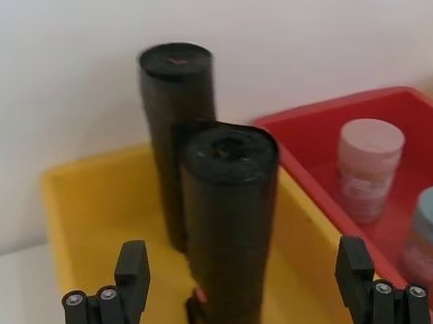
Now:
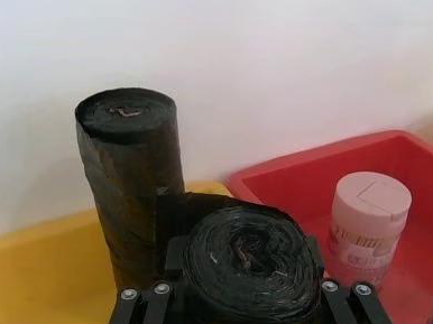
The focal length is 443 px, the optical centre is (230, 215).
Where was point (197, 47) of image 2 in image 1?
[231, 11]
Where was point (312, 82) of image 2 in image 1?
[326, 41]
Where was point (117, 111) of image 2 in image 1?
[169, 59]
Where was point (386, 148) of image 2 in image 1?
[391, 102]
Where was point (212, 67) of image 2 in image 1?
[242, 27]
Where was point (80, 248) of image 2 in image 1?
[132, 175]
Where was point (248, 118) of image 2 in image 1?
[270, 71]
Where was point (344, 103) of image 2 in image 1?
[355, 60]
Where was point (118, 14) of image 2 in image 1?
out of view
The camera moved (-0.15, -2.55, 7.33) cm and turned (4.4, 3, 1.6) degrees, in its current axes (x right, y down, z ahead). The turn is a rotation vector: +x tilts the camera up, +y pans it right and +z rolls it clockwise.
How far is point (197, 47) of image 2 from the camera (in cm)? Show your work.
In image 1: (231, 11)
Lens distortion: small
With the camera's turn undone = (231, 11) rotated by (-4.4, -3, -1.6) degrees = (203, 51)
Shift in x = 203 - 197 = 6 px, too small to triangulate
Depth by eye ≈ 26.9 cm
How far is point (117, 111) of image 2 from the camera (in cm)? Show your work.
In image 1: (169, 59)
Lens distortion: small
With the camera's turn undone = (169, 59) rotated by (-4.4, -3, -1.6) degrees = (143, 97)
Shift in x = 143 - 117 = 26 px
Pixels from centre = 143 - 230 = -87 px
Depth = (focal length * move right - pixels from centre * move ahead) / shift = (443 * (-0.15) - (-87) * 7.33) / 26 = (-66.45 - (-637.71)) / 26 = 571.26 / 26 = 22.0 cm
